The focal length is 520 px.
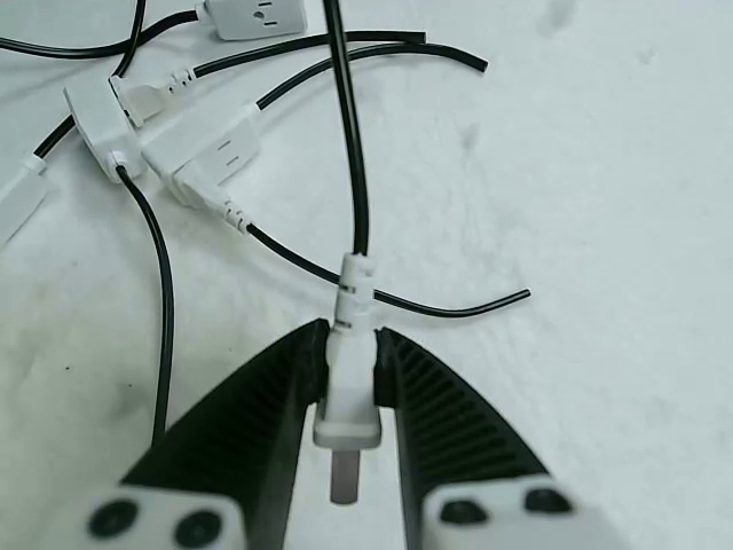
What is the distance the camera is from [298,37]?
0.285m

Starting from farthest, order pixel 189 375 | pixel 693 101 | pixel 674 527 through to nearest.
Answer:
pixel 693 101
pixel 189 375
pixel 674 527

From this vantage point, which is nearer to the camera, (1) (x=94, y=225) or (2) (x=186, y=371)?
(2) (x=186, y=371)

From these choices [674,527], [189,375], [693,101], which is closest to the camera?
[674,527]

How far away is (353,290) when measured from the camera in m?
0.130

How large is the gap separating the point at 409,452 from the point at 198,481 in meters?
0.035

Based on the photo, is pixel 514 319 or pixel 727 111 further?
pixel 727 111

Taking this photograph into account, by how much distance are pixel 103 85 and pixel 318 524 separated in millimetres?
213

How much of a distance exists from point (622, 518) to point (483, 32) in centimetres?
23.1

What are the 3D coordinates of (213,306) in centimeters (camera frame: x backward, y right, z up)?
(-22.9, -6.5, -1.7)

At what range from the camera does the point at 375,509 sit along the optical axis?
19.2 cm

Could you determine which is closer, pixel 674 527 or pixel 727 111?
pixel 674 527

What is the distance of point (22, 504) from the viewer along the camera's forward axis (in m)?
0.205

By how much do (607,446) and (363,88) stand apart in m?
0.196

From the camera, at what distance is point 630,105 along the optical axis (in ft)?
0.817

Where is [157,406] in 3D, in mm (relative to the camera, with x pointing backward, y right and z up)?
(-210, -82, -56)

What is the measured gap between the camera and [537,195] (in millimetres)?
235

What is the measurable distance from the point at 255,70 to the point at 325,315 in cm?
14.3

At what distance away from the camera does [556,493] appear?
0.080m

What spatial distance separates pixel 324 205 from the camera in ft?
0.797

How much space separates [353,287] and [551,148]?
15.8 centimetres

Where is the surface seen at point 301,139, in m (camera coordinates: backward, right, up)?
(-0.258, -0.029, 0.064)

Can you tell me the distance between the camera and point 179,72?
262 mm
